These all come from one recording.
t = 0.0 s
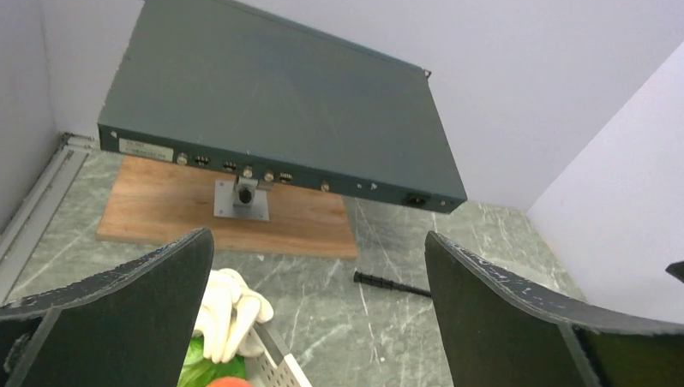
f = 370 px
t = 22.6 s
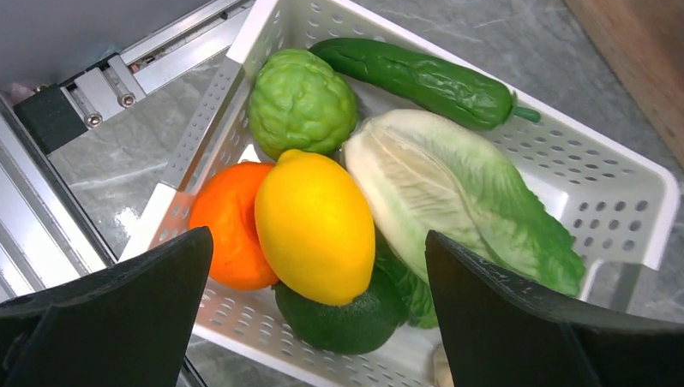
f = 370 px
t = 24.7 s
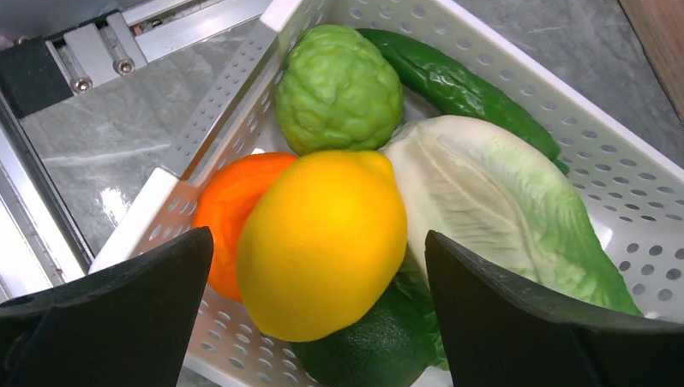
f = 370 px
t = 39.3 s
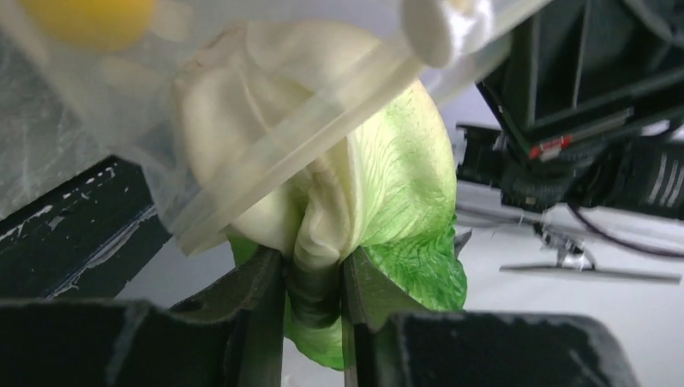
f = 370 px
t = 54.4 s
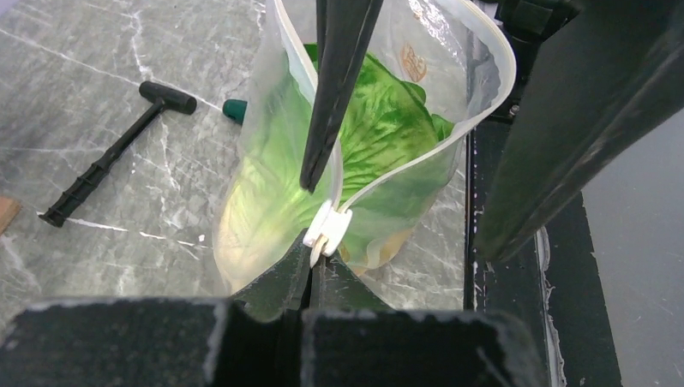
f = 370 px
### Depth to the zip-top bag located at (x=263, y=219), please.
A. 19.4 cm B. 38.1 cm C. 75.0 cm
A

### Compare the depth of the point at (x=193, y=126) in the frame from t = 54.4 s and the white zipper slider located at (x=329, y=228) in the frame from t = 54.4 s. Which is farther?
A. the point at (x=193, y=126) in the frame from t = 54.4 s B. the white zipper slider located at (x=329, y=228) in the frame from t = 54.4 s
A

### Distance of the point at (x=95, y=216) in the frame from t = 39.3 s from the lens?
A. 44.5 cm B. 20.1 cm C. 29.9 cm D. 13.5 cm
C

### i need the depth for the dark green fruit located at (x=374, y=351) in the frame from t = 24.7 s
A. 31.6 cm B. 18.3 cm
B

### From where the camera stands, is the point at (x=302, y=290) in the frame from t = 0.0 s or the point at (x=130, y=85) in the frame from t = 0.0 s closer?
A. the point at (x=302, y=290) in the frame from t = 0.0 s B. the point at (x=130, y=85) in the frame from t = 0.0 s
B

